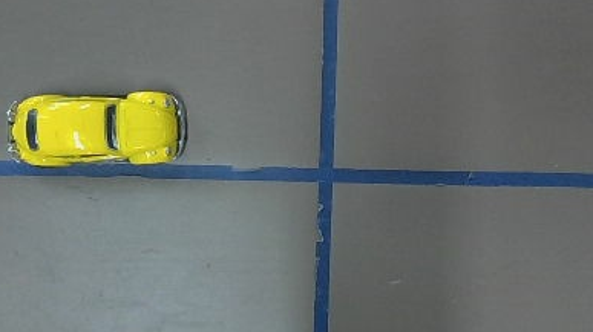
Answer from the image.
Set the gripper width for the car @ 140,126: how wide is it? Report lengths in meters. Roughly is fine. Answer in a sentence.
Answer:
That'd be about 0.04 metres.
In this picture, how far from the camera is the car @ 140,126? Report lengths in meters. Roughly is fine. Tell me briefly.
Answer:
Approximately 0.45 metres.
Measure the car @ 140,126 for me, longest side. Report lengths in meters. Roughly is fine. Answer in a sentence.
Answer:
That's around 0.11 metres.
